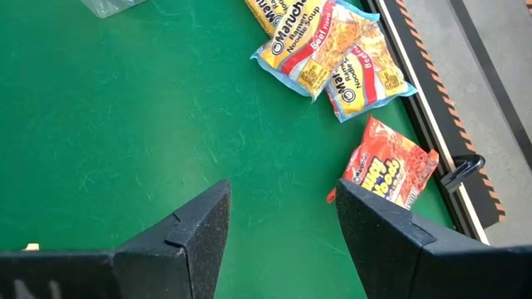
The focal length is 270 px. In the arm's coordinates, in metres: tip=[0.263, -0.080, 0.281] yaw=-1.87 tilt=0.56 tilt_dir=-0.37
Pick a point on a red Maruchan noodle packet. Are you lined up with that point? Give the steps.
Red Maruchan noodle packet: pixel (391, 166)
Going straight down, the gripper lands at: (262, 200)
Error right in the image ≈ 0.175 m
Error up in the image ≈ 0.046 m
Image right, in the arm's axes = (cos(yaw), sin(yaw)) = (cos(-1.87), sin(-1.87)) = (-0.295, -0.956)
Image up, in the arm's axes = (-sin(yaw), cos(yaw)) = (0.956, -0.295)
Move = error right × image right + error up × image up = 0.175 × (-0.295, -0.956) + 0.046 × (0.956, -0.295) = (-0.008, -0.181) m
Goal = tip + move = (0.263, -0.080) + (-0.008, -0.181) = (0.255, -0.261) m
Distance to move = √((-0.008)² + (-0.181)²) = 0.181 m
Lined up (within 0.02 m)? 0.181 ≥ 0.02, so no
